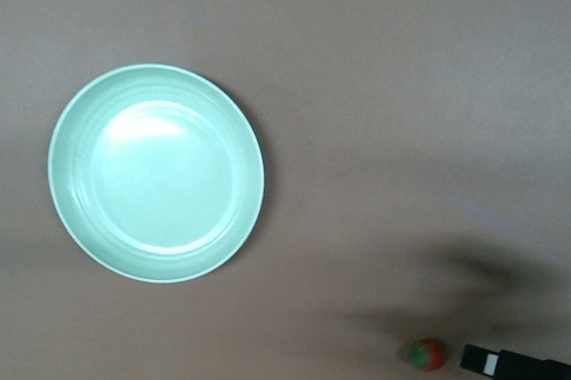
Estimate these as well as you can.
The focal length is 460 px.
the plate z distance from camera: 17.1in
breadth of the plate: 7.8in
